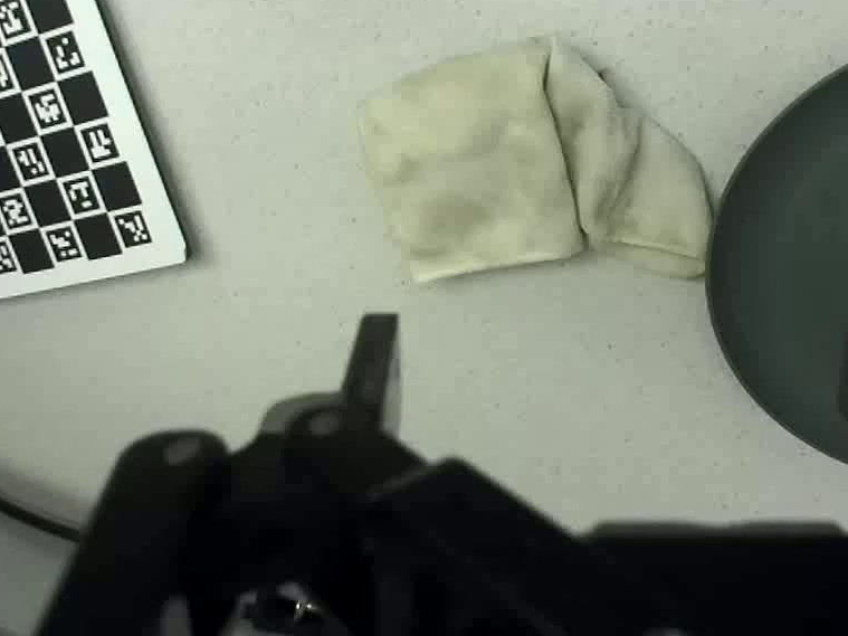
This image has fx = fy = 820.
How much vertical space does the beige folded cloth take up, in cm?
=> It's 5 centimetres tall.
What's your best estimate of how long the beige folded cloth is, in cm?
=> around 19 centimetres
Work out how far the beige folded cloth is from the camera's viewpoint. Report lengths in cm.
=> The depth is 45 centimetres.
